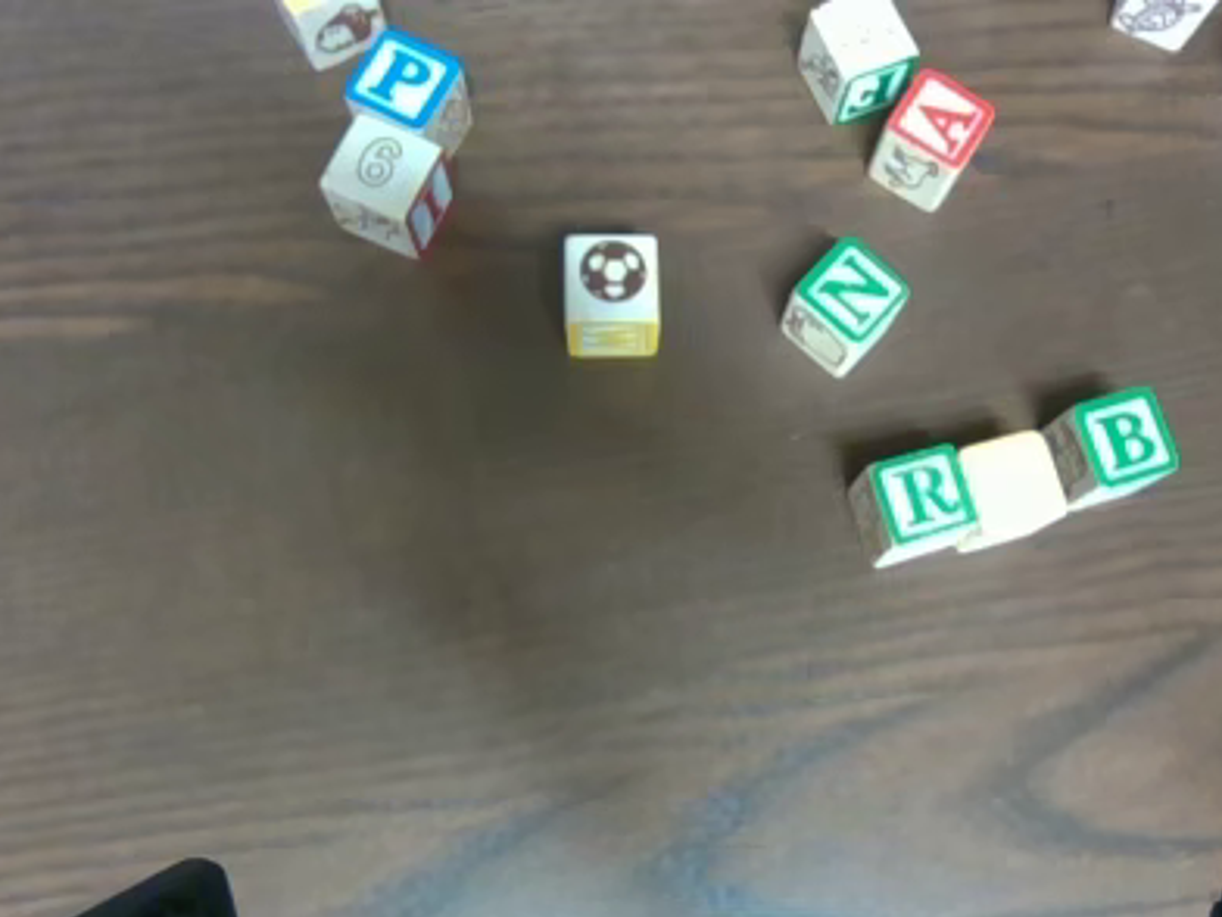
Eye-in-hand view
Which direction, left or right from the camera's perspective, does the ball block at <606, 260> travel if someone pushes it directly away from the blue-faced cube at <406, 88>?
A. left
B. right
B
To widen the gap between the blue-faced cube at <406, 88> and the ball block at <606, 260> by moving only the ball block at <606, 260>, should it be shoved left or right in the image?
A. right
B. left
A
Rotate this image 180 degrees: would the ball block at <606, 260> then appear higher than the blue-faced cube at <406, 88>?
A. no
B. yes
B
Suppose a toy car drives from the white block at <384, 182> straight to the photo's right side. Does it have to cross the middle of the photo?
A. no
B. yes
B
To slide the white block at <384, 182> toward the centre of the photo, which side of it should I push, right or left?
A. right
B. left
B
